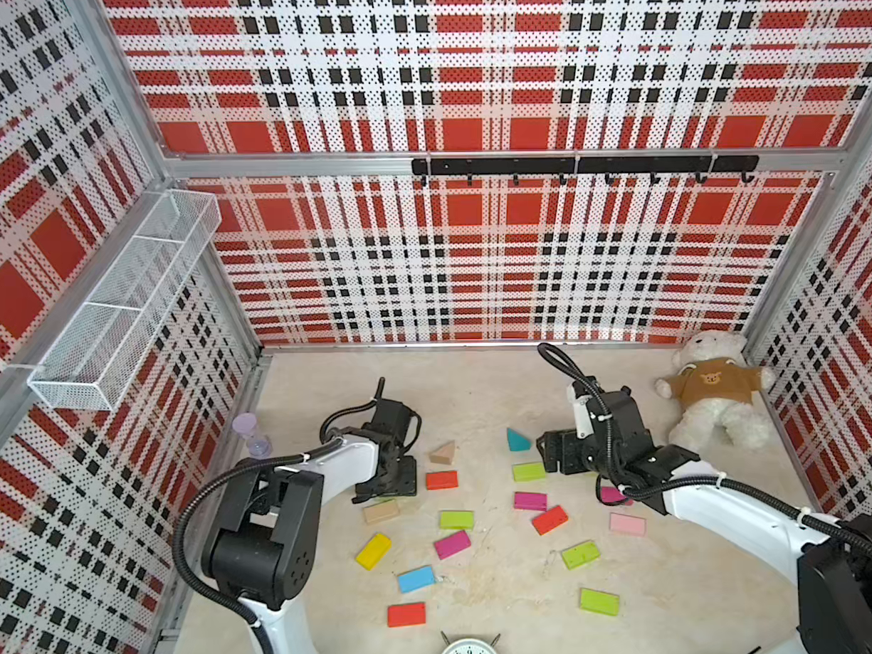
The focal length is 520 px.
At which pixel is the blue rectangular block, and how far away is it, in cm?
(421, 577), 88.4 cm
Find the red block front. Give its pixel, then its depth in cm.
(405, 615), 84.8 cm
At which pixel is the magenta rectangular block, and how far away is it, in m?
(447, 547), 0.919 m
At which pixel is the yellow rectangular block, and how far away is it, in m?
(379, 546), 0.916 m
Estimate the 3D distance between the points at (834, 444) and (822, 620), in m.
0.652
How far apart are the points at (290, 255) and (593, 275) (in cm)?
64.8
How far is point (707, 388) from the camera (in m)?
1.067
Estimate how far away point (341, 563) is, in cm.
91.1
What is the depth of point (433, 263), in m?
1.119
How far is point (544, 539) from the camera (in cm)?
93.0
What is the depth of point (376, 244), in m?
1.071
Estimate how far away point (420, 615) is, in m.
0.840
